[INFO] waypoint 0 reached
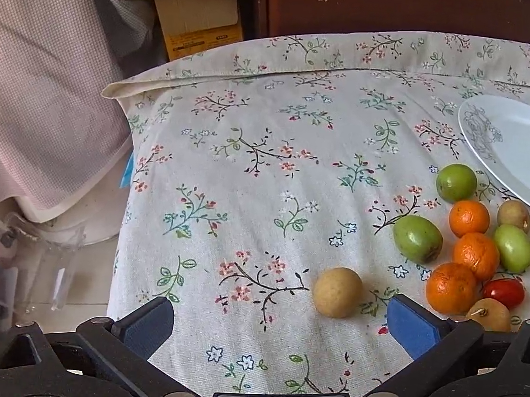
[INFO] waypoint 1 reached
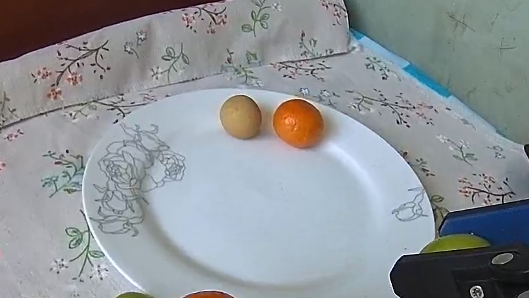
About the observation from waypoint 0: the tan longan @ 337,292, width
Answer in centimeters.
2.9 cm
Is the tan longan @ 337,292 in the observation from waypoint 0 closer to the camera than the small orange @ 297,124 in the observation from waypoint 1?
Yes
